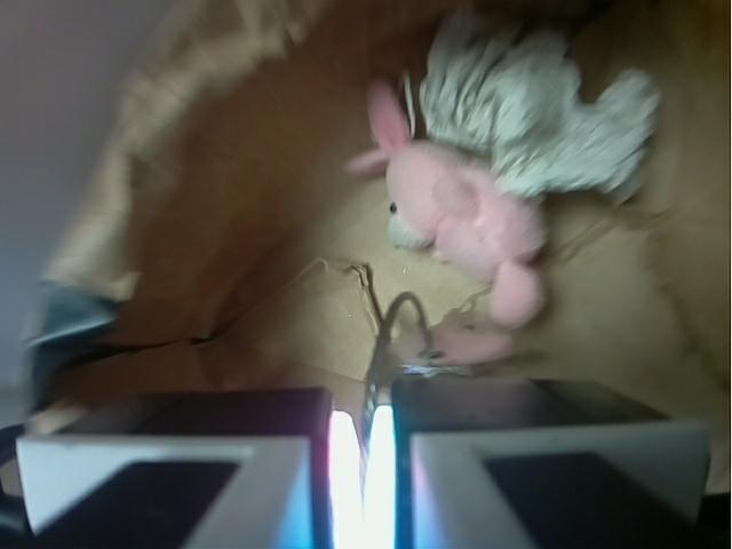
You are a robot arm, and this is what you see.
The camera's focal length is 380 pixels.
[request] Which object, the point at <212, 38> or the silver keys at <395, 332>, has more distance to the camera?
[reply] The silver keys at <395, 332>
[request] Any idea how far the silver keys at <395, 332> is from the pink plush toy at <463, 219>, in centimetres? No need to be exact. Say it as you would aloud.
[reply] Seven centimetres
[request] I want to know how far the point at <319, 185> is from the camera. Measure in centimetres. No need to be exact. Say it as you would aloud.
[reply] Eighteen centimetres
[request] Say how far the point at <212, 38> is from the point at <426, 38>. Measure in centimetres. No need to be exact. Say it as you would aloud.
[reply] Seven centimetres
[request] If I'm looking through this camera, how far away is the pink plush toy at <463, 219>, in centimetres? No need to be exact. Say it as you would aloud.
[reply] Thirteen centimetres
[request] is the camera less than 8.1 centimetres away from the point at <527, 31>
Write 1 for yes and 0 for no.
[reply] 0
